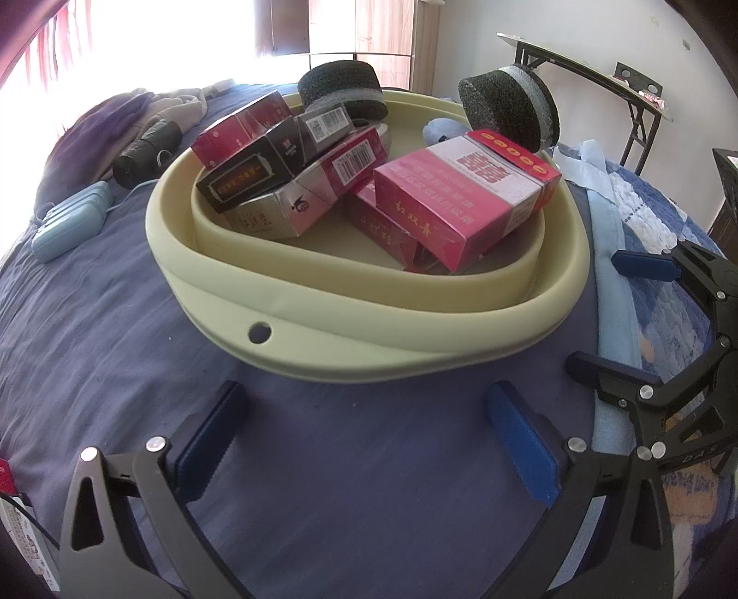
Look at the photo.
[request] For this image, determine the depth of the spot at (256, 254). Use cm. Just the number.
[reply] 9.4
[request] Tell me which of the spot at (381, 507) and the spot at (130, 263) is more distant from the lens.
[reply] spot at (130, 263)
[request] What's the z-distance of the spot at (512, 158) from the camera (cm)? Just the number.
[reply] 10.9
[request] Is the spot at (251, 398) nearer than 24 centimeters to the camera or not?
[reply] Yes
